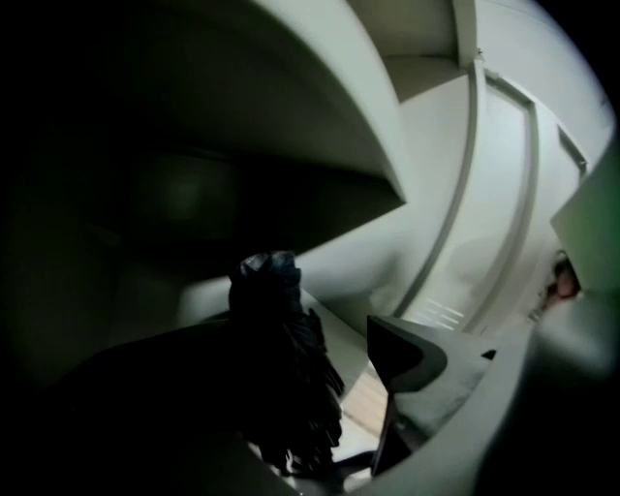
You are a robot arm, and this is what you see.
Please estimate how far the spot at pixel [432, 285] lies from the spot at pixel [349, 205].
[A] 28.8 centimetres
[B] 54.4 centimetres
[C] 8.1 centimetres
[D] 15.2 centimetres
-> D
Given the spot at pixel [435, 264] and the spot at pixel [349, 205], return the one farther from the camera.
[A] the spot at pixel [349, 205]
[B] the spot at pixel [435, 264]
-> A
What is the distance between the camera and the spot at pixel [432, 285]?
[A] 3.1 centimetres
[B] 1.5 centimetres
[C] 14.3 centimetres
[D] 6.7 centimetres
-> C
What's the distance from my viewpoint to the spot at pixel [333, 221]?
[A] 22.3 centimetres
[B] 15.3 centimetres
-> A
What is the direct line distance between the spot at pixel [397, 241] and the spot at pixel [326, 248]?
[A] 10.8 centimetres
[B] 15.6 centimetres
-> A
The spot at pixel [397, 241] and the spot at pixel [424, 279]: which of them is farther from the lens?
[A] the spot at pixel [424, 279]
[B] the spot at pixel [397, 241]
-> B
